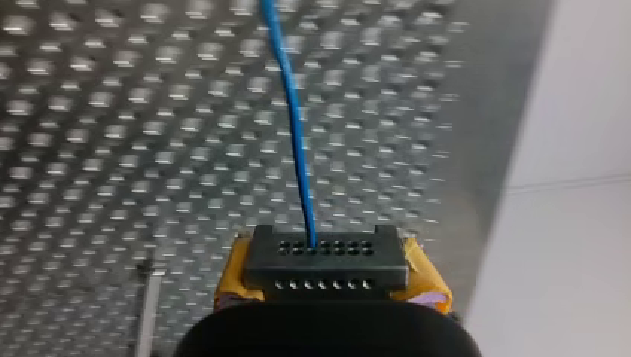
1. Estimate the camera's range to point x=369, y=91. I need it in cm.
approx. 24.3 cm
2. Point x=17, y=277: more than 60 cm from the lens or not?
no
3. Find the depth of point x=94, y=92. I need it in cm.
approx. 22.6 cm
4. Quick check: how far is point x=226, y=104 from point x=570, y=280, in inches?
approx. 28.9 in
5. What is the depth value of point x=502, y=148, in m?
approx. 0.281 m
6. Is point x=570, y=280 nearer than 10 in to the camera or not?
no
